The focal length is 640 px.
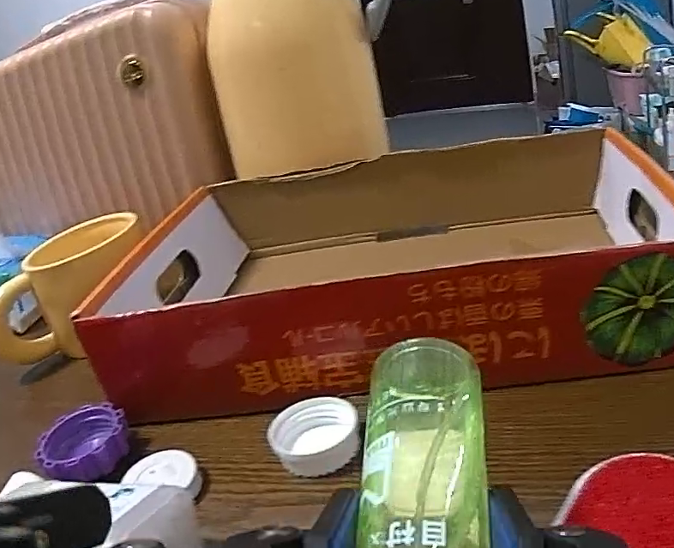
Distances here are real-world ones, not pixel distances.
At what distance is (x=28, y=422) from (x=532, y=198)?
407 mm

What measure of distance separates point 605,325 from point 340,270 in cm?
24.2

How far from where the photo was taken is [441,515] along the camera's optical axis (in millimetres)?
119

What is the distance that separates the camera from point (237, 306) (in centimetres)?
30.2

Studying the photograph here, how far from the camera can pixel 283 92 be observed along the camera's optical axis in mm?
510

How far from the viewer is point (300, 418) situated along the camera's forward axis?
29.8 cm

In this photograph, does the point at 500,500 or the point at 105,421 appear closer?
the point at 500,500

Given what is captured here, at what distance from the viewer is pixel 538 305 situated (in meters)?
0.280

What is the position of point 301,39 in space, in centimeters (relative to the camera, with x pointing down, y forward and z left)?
(-19.1, 49.5, 3.3)

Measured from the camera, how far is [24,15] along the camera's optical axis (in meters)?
2.899

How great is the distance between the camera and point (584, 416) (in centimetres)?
27.2

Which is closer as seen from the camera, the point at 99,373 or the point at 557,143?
the point at 99,373

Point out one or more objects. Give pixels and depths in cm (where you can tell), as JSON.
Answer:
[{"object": "green bottle", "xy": [424, 489], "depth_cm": 12.5}, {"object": "red cardboard box", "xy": [421, 324]}]

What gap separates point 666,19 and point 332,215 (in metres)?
2.659

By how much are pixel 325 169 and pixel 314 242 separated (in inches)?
2.47

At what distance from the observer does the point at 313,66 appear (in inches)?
19.83

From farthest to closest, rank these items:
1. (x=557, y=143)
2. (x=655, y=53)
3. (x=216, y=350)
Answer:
(x=655, y=53) → (x=557, y=143) → (x=216, y=350)

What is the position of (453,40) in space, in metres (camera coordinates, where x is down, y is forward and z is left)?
(-1.719, 4.397, -0.797)
